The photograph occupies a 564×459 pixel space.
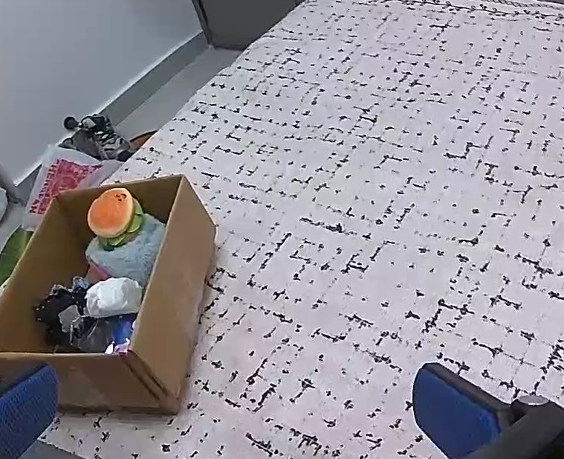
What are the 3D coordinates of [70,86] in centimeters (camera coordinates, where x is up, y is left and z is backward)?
(44.7, 65.2, -160.1)

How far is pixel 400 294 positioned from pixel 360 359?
0.066 metres

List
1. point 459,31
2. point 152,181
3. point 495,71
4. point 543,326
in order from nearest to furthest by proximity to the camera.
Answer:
1. point 543,326
2. point 152,181
3. point 495,71
4. point 459,31

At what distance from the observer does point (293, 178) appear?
0.602 meters

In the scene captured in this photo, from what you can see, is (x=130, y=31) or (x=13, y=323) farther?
(x=130, y=31)

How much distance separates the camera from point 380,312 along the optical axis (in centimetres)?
44.3

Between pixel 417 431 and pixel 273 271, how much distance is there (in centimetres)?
21.3

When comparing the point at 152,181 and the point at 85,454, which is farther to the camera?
the point at 152,181

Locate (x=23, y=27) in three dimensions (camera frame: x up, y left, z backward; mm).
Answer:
(591, 738, -1410)

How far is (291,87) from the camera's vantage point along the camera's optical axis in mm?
731

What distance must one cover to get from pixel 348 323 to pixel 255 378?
0.285 feet

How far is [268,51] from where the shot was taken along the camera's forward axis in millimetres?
814

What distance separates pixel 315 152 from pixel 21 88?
3.963ft

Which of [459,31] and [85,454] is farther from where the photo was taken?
[459,31]

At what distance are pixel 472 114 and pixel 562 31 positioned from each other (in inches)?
9.02

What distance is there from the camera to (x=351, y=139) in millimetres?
620

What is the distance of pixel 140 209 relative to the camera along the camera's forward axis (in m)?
0.505

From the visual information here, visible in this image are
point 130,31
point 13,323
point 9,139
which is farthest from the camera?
point 130,31

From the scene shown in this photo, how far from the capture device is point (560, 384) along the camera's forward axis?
35.9cm

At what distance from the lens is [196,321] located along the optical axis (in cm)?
48.4

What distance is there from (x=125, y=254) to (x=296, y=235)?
167 millimetres

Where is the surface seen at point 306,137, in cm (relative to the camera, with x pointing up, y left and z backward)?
(10.8, -2.9, -64.9)

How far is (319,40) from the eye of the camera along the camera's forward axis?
2.657ft
